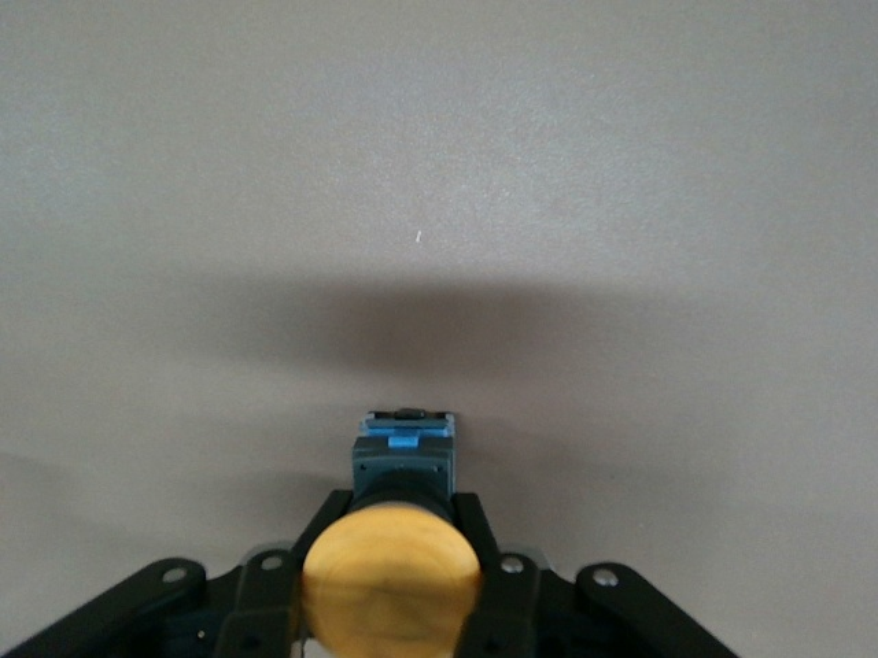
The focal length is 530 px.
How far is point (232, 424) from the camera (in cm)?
18.5
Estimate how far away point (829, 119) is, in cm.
16.1
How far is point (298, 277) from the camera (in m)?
0.177
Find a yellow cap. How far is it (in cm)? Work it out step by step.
Position in the image: (391, 576)
Endpoints: (302, 580), (479, 580)
Size in pixels = 479 - 302 = 177 px
Actual size ~ 3.7 cm
Distance = focal length * actual size / size in pixels = 530 * 3.7 / 177 = 11.1 cm
